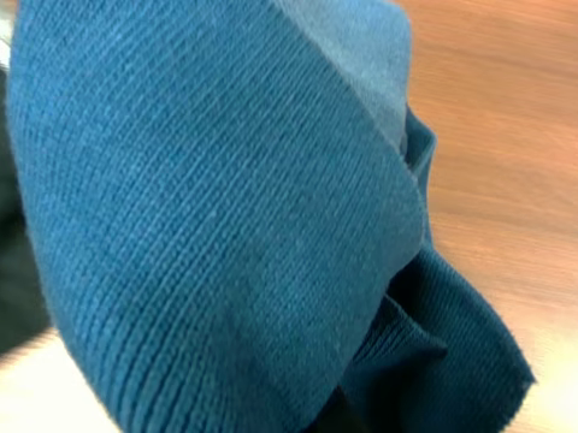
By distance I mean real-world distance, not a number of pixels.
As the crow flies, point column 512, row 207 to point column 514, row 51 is 5.4 inches.
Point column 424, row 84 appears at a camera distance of 12.3 inches.
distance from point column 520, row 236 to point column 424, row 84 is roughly 5.3 inches
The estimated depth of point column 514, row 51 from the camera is 13.0 inches.
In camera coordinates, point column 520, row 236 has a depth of 11.3 inches.
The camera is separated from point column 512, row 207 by 11.5 inches.
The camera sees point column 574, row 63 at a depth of 13.1 inches.
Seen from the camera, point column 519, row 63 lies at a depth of 12.9 inches.
